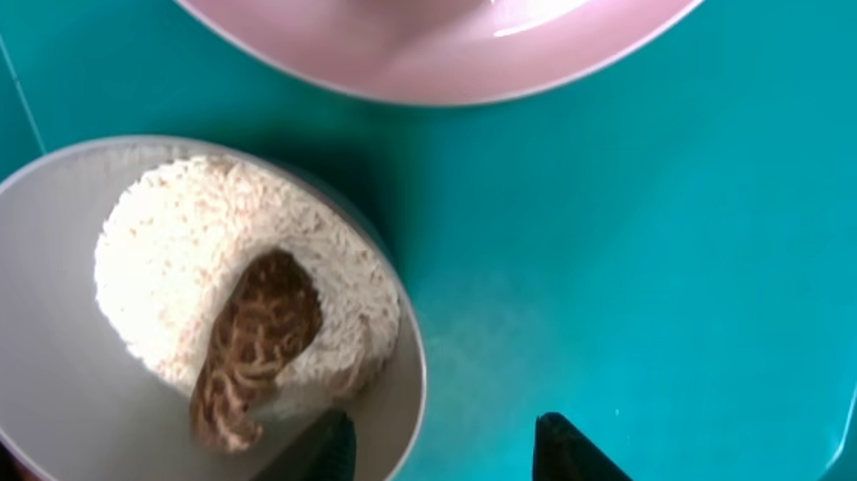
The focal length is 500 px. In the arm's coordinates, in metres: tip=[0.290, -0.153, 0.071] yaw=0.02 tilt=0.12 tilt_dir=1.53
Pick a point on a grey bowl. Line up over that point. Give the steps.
Grey bowl: at (32, 333)
Going straight down, the gripper lands at: (442, 280)
Error right in the picture ≈ -0.114 m
Error up in the picture ≈ -0.003 m
Picture right, in the arm's axes = (cos(yaw), sin(yaw)) = (cos(0.02), sin(0.02)) = (1.000, 0.020)
Picture up, in the arm's axes = (-sin(yaw), cos(yaw)) = (-0.020, 1.000)
Move = error right * picture right + error up * picture up = -0.114 * (1.000, 0.020) + (-0.003) * (-0.020, 1.000) = (-0.114, -0.005) m
Goal = tip + move = (0.290, -0.153) + (-0.114, -0.005) = (0.176, -0.158) m
Distance to move = sqrt((-0.114)^2 + (-0.005)^2) = 0.114 m
Lined up to begin with (within 0.02 m)? 0.114 >= 0.02, so no
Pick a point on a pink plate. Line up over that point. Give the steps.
Pink plate: at (445, 58)
Going straight down, the gripper lands at: (442, 280)
Error right in the picture ≈ 0.001 m
Error up in the picture ≈ 0.069 m
Picture right, in the arm's axes = (cos(yaw), sin(yaw)) = (cos(0.02), sin(0.02)) = (1.000, 0.020)
Picture up, in the arm's axes = (-sin(yaw), cos(yaw)) = (-0.020, 1.000)
Move = error right * picture right + error up * picture up = 0.001 * (1.000, 0.020) + 0.069 * (-0.020, 1.000) = (0.000, 0.069) m
Goal = tip + move = (0.290, -0.153) + (0.000, 0.069) = (0.290, -0.084) m
Distance to move = sqrt(0.000^2 + 0.069^2) = 0.069 m
Lined up to begin with (within 0.02 m)? 0.069 >= 0.02, so no
